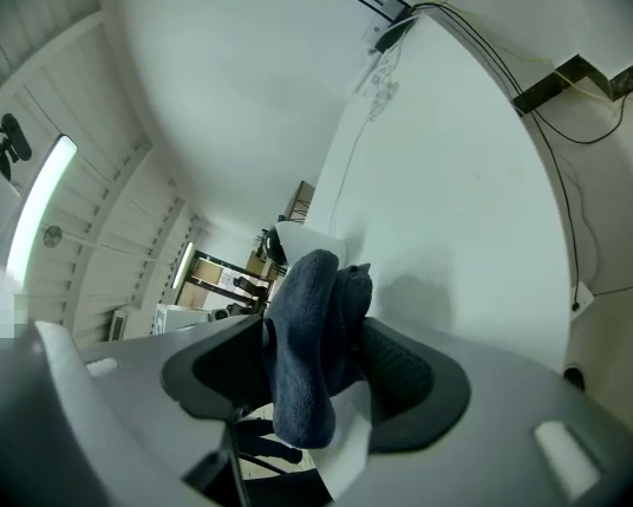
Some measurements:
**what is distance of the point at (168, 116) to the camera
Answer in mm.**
approx. 1055 millimeters

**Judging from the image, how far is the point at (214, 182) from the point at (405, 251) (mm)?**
approx. 2619 millimeters

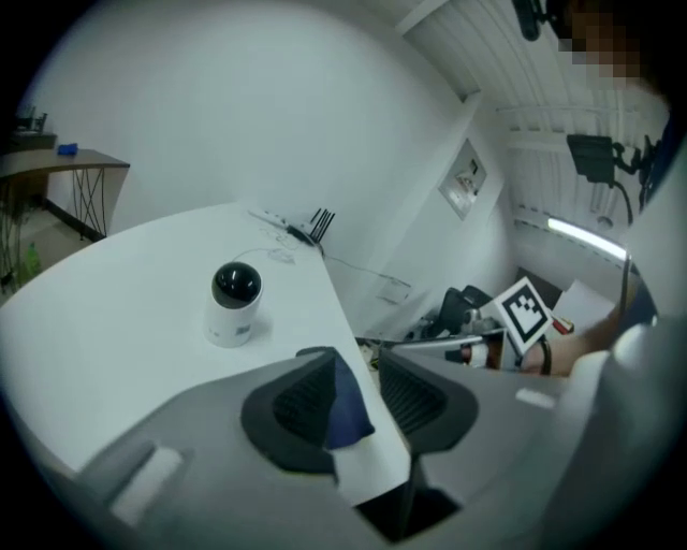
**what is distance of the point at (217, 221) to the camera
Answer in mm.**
approx. 493 millimeters

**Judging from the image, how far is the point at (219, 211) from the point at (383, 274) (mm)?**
approx. 1093 millimeters

